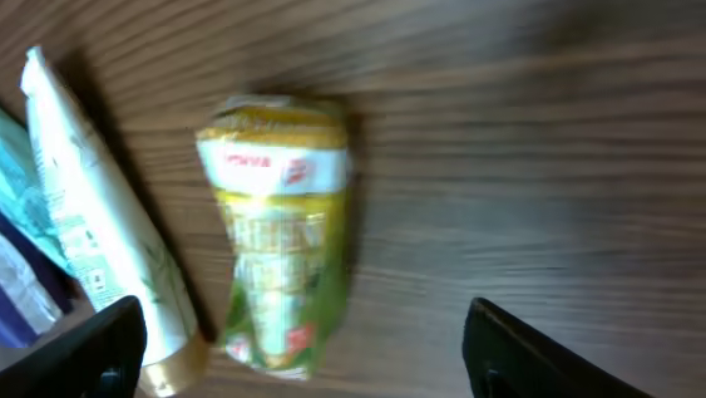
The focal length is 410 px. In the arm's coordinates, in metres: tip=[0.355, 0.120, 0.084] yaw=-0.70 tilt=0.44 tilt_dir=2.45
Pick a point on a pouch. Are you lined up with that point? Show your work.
Pouch: pixel (279, 241)
Spot straight below the gripper: (398, 168)
Offset right in the picture ≈ -0.035 m
Offset up in the picture ≈ -0.020 m
Picture right, in the arm's axes = (cos(yaw), sin(yaw)) = (cos(-0.70), sin(-0.70)) = (0.765, -0.644)
Picture up, in the arm's axes = (-sin(yaw), cos(yaw)) = (0.644, 0.765)
Move = offset right × picture right + offset up × picture up = -0.035 × (0.765, -0.644) + (-0.020) × (0.644, 0.765) = (-0.040, 0.007) m
Target = tip + move = (0.355, 0.120) + (-0.040, 0.007) = (0.315, 0.127) m
Length of the move = √((-0.040)² + 0.007²) = 0.041 m
Lined up (within 0.02 m)? 0.041 ≥ 0.02, so no
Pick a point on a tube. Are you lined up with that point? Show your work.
Tube: pixel (93, 217)
Spot straight below the gripper: (398, 168)
Offset right in the picture ≈ -0.159 m
Offset up in the picture ≈ -0.047 m
Picture right, in the arm's axes = (cos(yaw), sin(yaw)) = (cos(-0.70), sin(-0.70)) = (0.765, -0.644)
Picture up, in the arm's axes = (-sin(yaw), cos(yaw)) = (0.644, 0.765)
Move = offset right × picture right + offset up × picture up = -0.159 × (0.765, -0.644) + (-0.047) × (0.644, 0.765) = (-0.152, 0.066) m
Target = tip + move = (0.355, 0.120) + (-0.152, 0.066) = (0.203, 0.186) m
Length of the move = √((-0.152)² + 0.066²) = 0.166 m
Lined up (within 0.02 m)? 0.166 ≥ 0.02, so no
